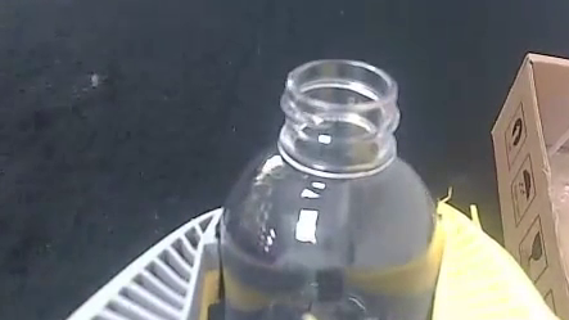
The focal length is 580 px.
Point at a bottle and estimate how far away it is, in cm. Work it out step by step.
Location: (328, 220)
Edge pixels: (221, 244), (438, 244)
Apparent size = 438 − 221 = 217 px
Real size ≈ 4.1 cm
Depth = focal length × real size ÷ apparent size = 580 × 4.1 ÷ 217 = 11.0 cm
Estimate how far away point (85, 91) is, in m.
0.295
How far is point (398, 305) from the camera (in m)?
0.104
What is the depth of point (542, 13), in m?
0.390
